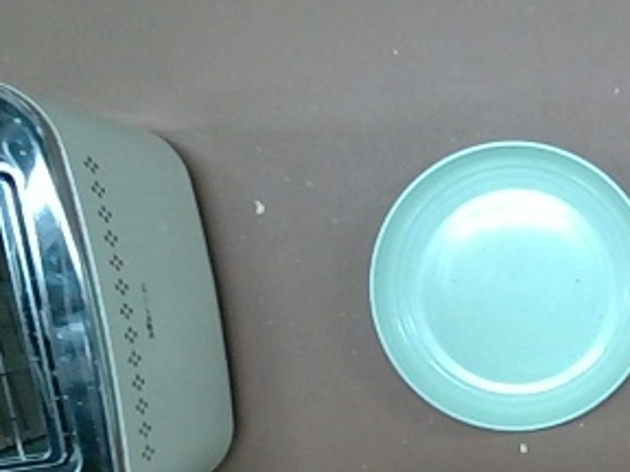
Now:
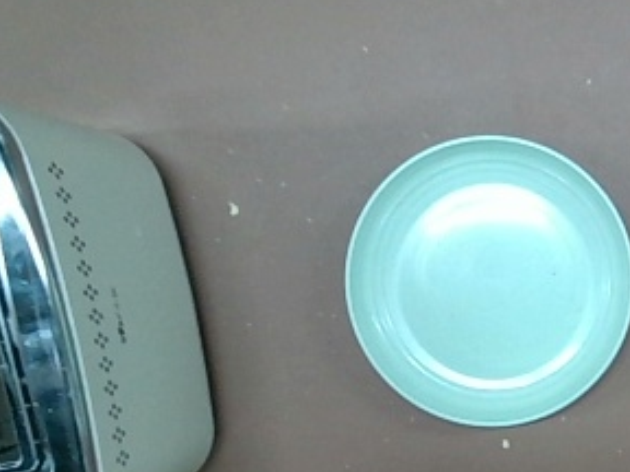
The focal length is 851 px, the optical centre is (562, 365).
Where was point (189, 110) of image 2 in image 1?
[218, 108]
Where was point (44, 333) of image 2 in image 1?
[76, 326]
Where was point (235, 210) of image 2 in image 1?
[261, 209]
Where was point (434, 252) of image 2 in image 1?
[457, 256]
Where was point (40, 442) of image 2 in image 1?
[69, 435]
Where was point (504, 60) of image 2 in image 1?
[533, 66]
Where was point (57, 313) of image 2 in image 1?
[90, 307]
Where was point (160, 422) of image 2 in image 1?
[184, 418]
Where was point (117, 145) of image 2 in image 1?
[147, 141]
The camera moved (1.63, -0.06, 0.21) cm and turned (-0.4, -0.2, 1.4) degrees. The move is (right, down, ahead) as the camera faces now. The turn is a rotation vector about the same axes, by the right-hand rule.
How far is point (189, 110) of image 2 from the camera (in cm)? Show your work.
Match in image 1: (218, 108)
Lens distortion: small
Corrected for the turn = (218, 108) rotated by (0.4, 0.2, -1.4) degrees = (214, 110)
Shift in x = 214 - 189 = 25 px
Pixels from centre = 214 - 562 = -348 px
Depth = (focal length * move right - pixels from centre * move ahead) / shift = (851 * 1.63 - (-348) * 0.21) / 25 = (1387.13 - (-73.08)) / 25 = 1460.21 / 25 = 58.4 cm
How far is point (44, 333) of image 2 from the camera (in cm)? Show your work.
Match in image 1: (76, 326)
Lens distortion: small
Corrected for the turn = (76, 326) rotated by (0.4, 0.2, -1.4) degrees = (79, 332)
Shift in x = 79 - 44 = 35 px
Pixels from centre = 79 - 562 = -483 px
Depth = (focal length * move right - pixels from centre * move ahead) / shift = (851 * 1.63 - (-483) * 0.21) / 35 = (1387.13 - (-101.43)) / 35 = 1488.56 / 35 = 42.5 cm
